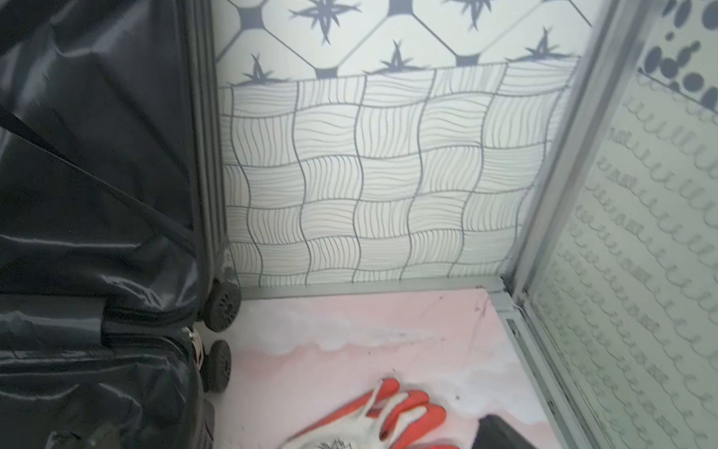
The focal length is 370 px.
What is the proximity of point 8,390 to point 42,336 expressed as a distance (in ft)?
0.328

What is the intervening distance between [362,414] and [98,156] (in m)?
0.343

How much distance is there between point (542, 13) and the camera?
0.370 m

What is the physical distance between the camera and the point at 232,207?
0.440 metres

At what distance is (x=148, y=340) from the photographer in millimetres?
304

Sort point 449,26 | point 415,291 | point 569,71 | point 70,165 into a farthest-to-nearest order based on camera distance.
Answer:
point 415,291 > point 569,71 > point 449,26 > point 70,165

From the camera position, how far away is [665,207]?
1.172 ft

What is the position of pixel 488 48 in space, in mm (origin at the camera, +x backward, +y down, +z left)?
(-381, -154, -117)

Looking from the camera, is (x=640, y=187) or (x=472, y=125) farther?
(x=472, y=125)

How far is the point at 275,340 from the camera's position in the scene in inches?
17.67

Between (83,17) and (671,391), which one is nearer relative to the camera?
(83,17)

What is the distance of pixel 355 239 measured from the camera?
49.4cm

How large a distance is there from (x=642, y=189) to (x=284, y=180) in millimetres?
337

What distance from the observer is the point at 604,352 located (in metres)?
0.437

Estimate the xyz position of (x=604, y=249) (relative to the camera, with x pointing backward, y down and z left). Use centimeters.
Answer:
(-42.7, 2.5, -24.1)

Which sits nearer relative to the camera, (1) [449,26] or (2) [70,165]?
(2) [70,165]

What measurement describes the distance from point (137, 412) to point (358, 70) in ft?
1.234

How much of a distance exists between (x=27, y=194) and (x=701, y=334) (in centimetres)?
59.4

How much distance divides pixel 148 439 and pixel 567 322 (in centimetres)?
47.8

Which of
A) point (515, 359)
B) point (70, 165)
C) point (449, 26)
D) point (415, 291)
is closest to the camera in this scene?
point (70, 165)

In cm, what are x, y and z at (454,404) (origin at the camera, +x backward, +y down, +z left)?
(-40.6, 17.5, -9.4)

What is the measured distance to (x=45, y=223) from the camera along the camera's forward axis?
0.335m

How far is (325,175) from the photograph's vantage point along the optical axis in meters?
0.434
